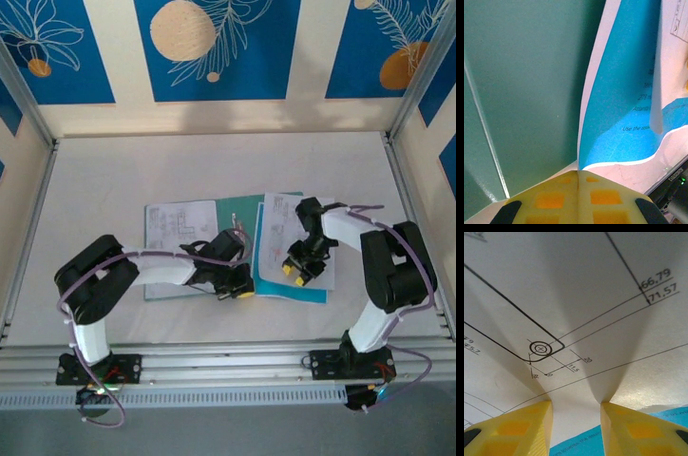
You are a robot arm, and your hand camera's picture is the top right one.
The arm's lateral step to align the jaws with the files at (621, 93) is 2.2 centimeters right.
The open folder at (519, 84) lies roughly 5.9 centimeters from the fingertips.
In image space, the end effector points at the files at (621, 93) after moving up.
The approach-axis offset between the TCP and the files at (621, 93) is 1.9 centimeters.
